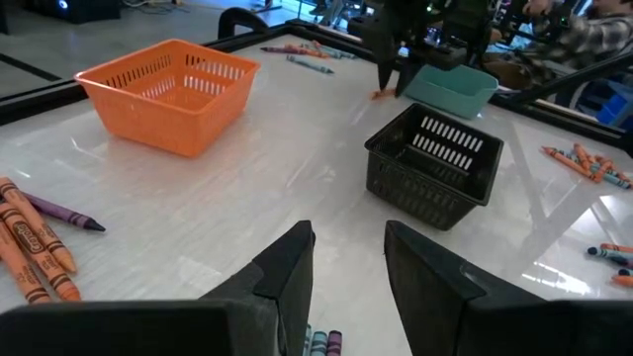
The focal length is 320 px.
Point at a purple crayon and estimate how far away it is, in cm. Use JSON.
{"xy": [51, 209], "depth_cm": 21.6}
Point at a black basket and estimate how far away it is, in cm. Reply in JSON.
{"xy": [433, 157], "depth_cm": 39.7}
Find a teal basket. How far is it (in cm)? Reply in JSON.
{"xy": [460, 98], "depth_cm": 51.4}
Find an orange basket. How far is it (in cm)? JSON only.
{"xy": [168, 93], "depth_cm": 38.7}
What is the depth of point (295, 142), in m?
0.37
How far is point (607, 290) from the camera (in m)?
0.28
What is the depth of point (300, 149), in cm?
36.1
